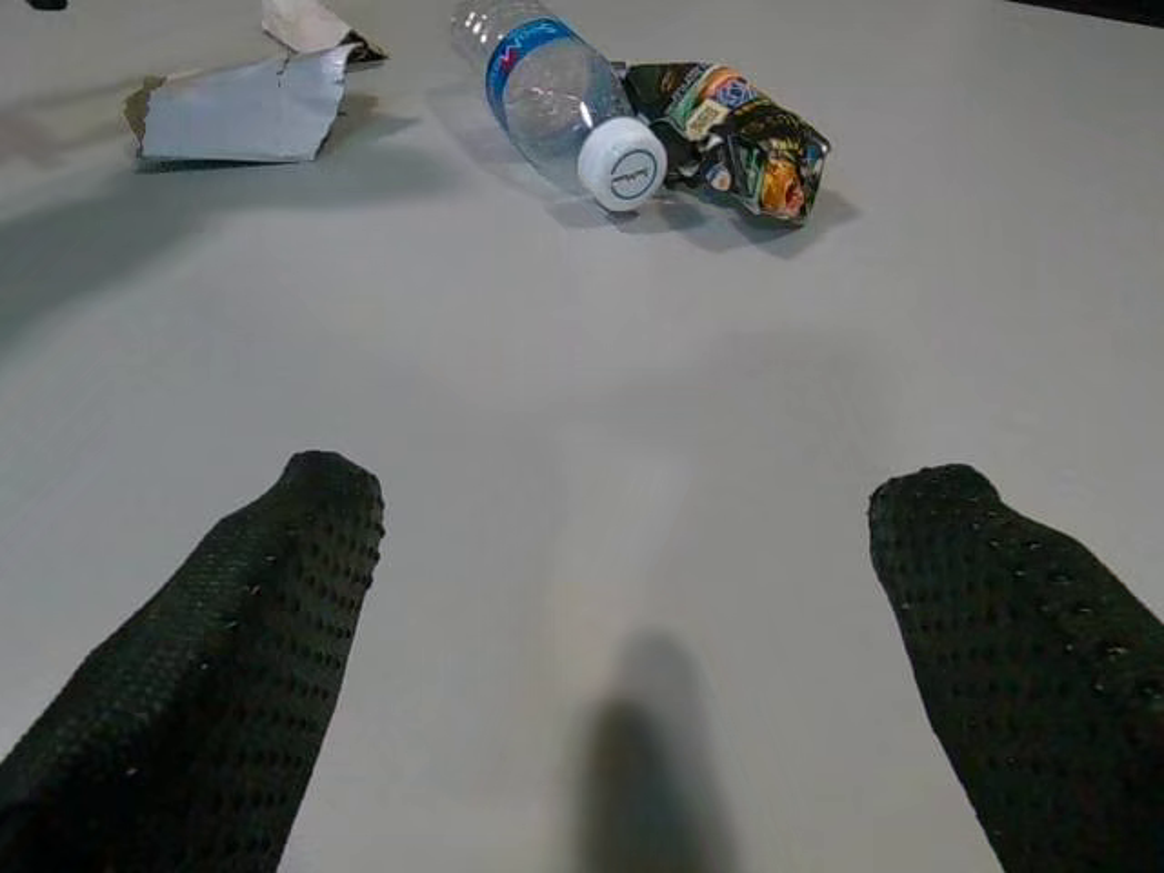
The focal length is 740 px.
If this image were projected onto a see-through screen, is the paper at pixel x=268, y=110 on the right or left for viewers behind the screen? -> Right.
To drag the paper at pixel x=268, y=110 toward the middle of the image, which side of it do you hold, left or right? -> Right.
